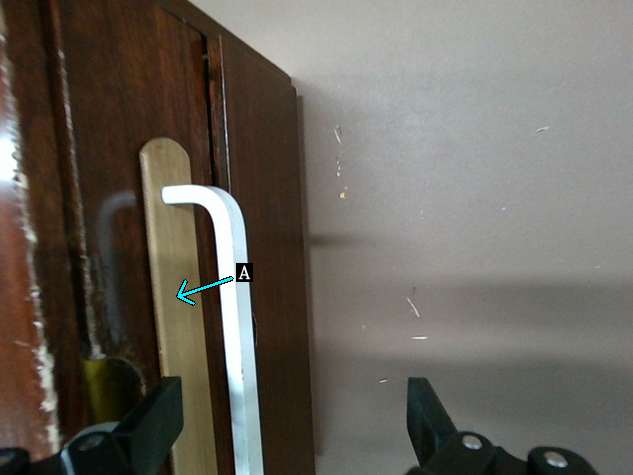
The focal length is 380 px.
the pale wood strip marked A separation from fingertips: 6.3 centimeters
